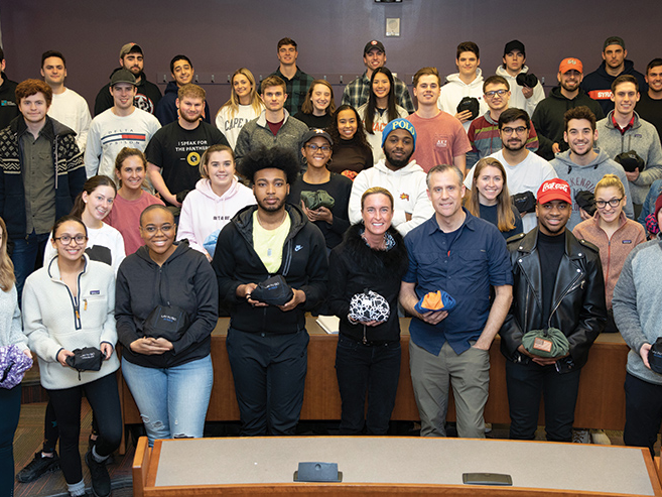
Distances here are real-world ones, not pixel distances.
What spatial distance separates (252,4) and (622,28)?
4.21m

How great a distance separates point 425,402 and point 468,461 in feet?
3.33

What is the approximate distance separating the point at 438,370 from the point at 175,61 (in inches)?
158

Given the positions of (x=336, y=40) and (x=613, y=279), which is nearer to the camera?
(x=613, y=279)

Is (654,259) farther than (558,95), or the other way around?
(558,95)

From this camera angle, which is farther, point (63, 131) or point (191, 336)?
point (63, 131)

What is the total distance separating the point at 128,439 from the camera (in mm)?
4063

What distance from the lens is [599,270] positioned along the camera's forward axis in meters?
3.21

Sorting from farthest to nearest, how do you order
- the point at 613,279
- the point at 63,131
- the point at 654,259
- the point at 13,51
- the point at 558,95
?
1. the point at 13,51
2. the point at 558,95
3. the point at 63,131
4. the point at 613,279
5. the point at 654,259

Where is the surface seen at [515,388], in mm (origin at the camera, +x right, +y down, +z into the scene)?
(874, 664, 3308)

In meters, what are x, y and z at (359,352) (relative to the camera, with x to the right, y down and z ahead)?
(0.13, 0.49, 3.34)

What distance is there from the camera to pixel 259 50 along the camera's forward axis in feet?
26.7

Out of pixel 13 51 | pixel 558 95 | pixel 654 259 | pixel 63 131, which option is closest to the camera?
pixel 654 259

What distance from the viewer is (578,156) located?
4377 mm

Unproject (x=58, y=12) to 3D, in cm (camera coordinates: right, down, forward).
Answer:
(-308, -267, 800)

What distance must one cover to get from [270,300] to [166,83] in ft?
18.8

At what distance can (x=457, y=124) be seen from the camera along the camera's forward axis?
4847 mm

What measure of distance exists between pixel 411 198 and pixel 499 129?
102 centimetres

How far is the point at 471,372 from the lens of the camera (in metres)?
3.27

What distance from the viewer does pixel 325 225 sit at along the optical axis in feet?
13.9

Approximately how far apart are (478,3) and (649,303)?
582 centimetres

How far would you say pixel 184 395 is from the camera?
3.26 metres

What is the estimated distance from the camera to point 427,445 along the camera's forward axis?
2468 millimetres
